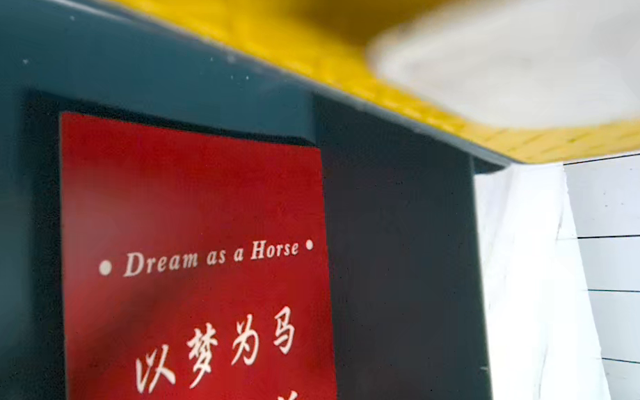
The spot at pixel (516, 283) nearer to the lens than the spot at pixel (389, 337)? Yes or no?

no

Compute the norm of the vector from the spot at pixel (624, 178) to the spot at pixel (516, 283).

26.1 centimetres or so.

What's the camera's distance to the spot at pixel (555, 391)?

Roughly 42.2 centimetres from the viewpoint.

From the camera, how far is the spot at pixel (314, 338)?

Its depth is about 14.9 centimetres.

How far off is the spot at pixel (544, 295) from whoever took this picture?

Maybe 42.9 centimetres.

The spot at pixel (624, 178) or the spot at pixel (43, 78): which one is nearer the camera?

That's the spot at pixel (43, 78).

